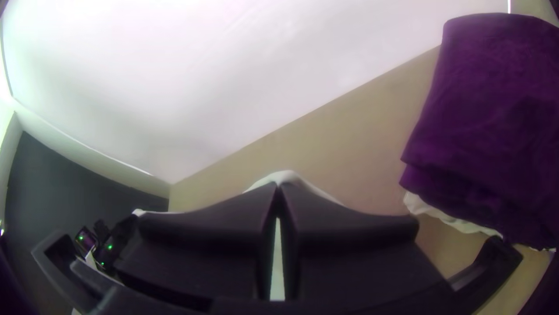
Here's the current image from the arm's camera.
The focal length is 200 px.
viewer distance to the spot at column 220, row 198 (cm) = 51.0
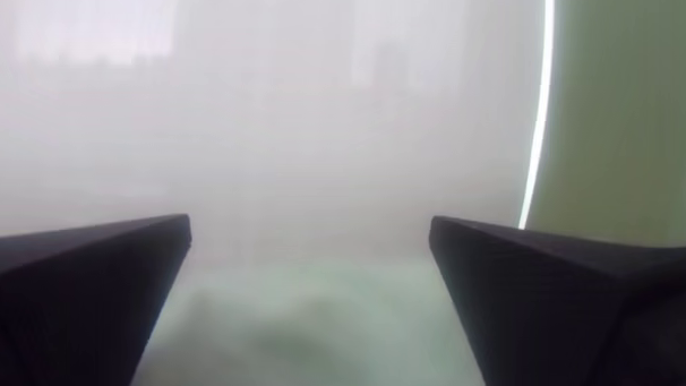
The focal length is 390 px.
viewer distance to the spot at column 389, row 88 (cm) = 49.8
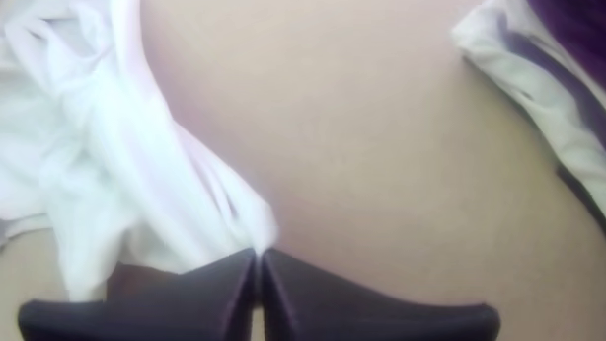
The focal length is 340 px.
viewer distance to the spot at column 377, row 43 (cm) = 22.8
